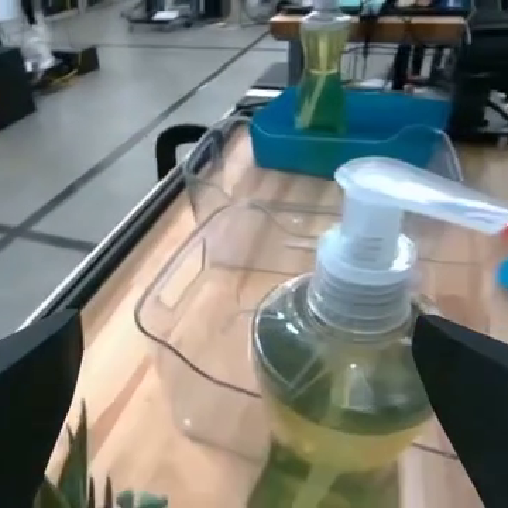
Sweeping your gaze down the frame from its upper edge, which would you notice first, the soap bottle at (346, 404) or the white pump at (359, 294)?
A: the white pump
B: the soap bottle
A
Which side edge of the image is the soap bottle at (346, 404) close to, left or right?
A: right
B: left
A
